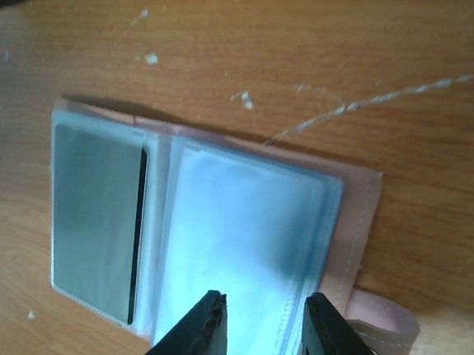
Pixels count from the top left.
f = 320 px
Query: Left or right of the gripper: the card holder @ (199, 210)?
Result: left
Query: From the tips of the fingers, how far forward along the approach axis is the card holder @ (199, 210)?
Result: approx. 38 millimetres
